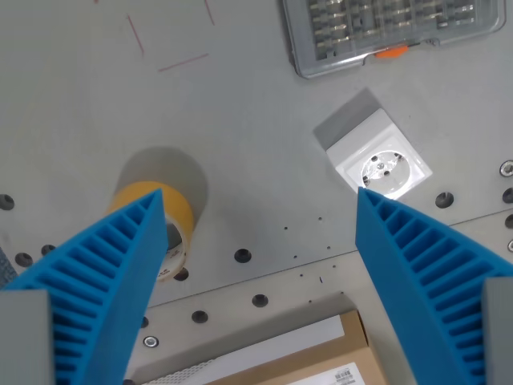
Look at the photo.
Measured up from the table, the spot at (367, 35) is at 1.6 centimeters.
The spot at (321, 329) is 1.8 centimeters above the table.
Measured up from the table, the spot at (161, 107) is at 0.0 centimeters.
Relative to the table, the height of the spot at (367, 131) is 2.6 centimeters.
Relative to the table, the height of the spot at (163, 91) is 0.0 centimeters.
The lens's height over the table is 43.1 centimeters.
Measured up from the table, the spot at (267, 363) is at 3.8 centimeters.
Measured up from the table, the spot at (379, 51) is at 1.8 centimeters.
